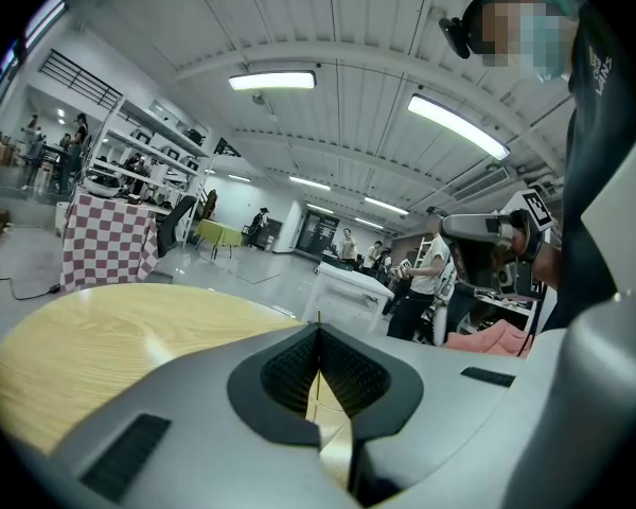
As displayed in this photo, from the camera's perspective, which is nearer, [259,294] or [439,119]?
[439,119]

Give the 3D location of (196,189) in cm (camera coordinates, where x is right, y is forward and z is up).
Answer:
(-258.3, 276.4, 136.3)

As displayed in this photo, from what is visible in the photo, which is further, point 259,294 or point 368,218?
point 368,218

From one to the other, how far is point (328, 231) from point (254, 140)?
3.304 m

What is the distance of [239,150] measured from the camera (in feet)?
11.661

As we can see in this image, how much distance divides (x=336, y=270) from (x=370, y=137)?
2.469 m

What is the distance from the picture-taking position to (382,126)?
6.424ft

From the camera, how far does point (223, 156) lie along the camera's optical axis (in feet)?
15.015

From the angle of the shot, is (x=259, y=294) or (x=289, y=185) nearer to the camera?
(x=259, y=294)

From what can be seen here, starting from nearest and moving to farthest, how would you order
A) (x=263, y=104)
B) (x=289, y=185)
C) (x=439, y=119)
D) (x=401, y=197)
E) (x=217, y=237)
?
1. (x=439, y=119)
2. (x=263, y=104)
3. (x=217, y=237)
4. (x=401, y=197)
5. (x=289, y=185)

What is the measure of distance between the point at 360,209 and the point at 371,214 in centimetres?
36.9

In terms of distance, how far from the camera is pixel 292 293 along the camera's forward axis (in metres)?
2.794

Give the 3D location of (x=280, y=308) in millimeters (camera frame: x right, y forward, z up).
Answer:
(-520, 2134, -745)

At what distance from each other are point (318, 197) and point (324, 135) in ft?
7.514

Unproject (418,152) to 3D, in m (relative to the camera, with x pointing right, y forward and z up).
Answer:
(1.711, 2.160, 1.731)

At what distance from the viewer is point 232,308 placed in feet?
1.275

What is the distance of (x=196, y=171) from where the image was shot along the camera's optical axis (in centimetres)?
252.0

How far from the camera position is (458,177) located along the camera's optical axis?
2.053 meters

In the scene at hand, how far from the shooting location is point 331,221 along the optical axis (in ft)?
16.453

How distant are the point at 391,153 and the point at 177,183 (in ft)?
12.800

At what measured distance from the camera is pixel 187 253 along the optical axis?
2.520m

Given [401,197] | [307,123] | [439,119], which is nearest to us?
[439,119]

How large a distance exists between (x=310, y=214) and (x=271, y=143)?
249.2 centimetres
